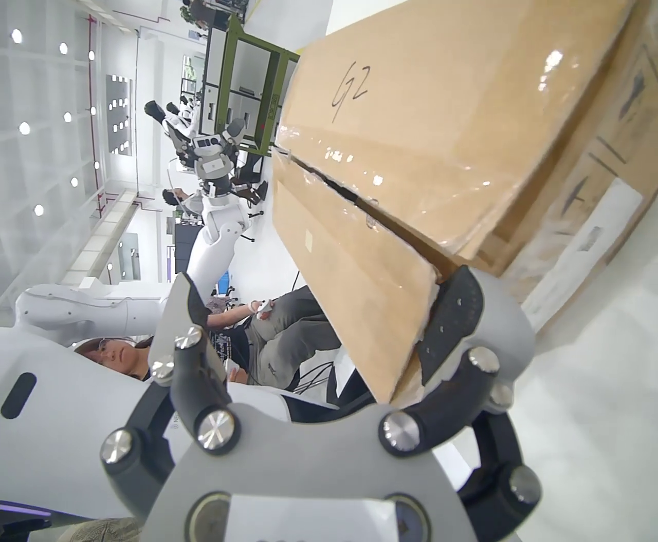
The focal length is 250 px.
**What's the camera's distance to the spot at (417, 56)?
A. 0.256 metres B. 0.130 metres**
B.

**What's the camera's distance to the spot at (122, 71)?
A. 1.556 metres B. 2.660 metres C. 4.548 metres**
C.

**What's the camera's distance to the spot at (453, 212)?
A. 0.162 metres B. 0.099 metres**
B.

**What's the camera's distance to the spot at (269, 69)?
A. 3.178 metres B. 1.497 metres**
B.

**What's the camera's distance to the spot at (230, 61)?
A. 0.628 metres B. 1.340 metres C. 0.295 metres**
B.

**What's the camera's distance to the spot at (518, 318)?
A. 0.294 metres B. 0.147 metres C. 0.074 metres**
C.

